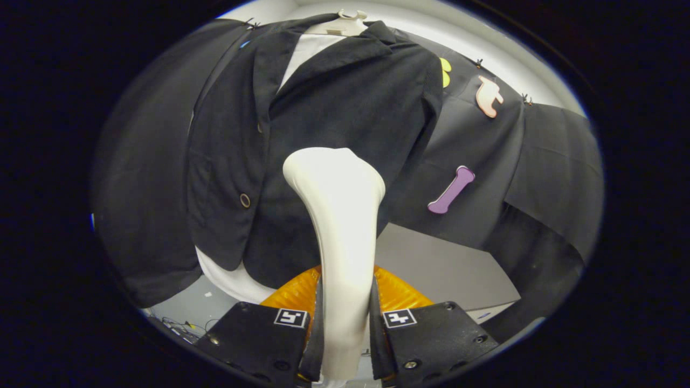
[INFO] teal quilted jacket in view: 0
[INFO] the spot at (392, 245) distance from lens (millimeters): 389
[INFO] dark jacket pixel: (329, 108)
